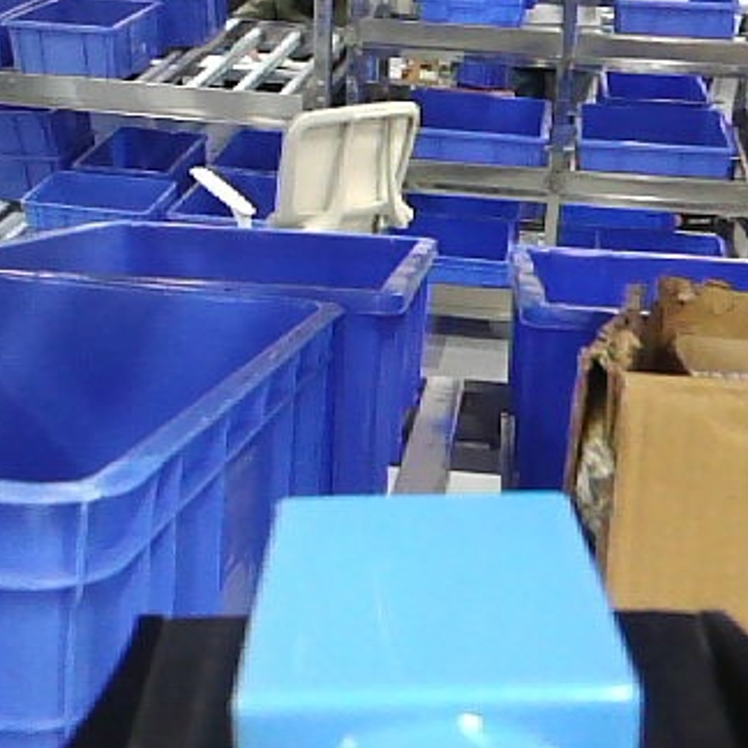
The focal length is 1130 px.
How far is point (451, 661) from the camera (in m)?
0.090
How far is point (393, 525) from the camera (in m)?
0.111
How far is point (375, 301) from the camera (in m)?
0.739
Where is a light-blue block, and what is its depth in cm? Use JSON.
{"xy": [439, 700], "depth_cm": 8.6}
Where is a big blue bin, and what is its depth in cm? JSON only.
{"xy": [229, 257], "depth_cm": 116.4}
